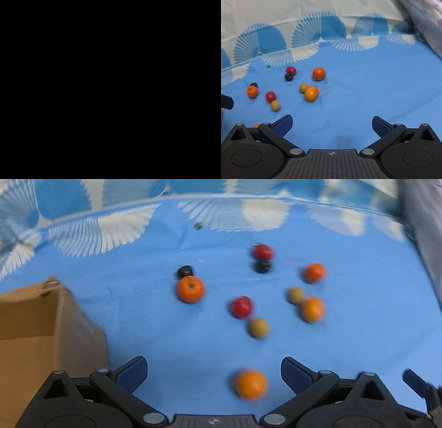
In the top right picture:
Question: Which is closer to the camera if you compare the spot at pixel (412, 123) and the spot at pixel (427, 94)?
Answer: spot at pixel (412, 123)

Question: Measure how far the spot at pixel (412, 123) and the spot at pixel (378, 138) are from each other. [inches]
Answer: 3.7

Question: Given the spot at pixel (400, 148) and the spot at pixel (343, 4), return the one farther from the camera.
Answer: spot at pixel (343, 4)

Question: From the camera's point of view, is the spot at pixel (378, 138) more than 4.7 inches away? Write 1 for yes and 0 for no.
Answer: 1

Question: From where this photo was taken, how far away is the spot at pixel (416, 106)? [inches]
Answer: 10.1

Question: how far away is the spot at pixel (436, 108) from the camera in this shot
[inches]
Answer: 9.4

